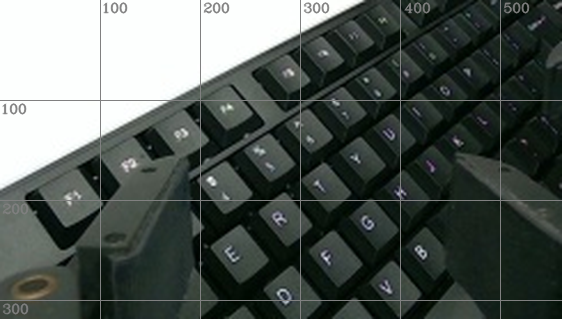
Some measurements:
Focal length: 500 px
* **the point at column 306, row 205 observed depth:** 16 cm
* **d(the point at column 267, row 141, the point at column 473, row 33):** 12 cm
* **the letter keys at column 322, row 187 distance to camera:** 16 cm
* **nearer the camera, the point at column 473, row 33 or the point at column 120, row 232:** the point at column 120, row 232
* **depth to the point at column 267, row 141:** 17 cm
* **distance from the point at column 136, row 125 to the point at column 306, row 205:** 6 cm
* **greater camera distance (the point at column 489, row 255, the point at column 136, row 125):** the point at column 136, row 125
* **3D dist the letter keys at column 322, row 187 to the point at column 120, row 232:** 10 cm
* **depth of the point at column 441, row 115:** 20 cm
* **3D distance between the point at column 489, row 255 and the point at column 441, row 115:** 12 cm
